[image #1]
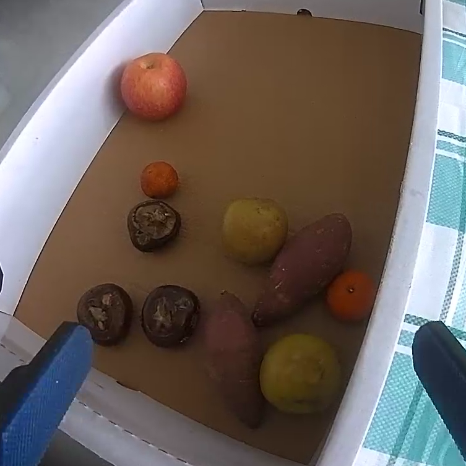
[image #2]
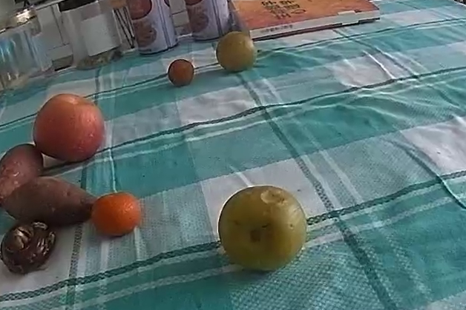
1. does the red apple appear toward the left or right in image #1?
Left
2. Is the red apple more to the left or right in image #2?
Left
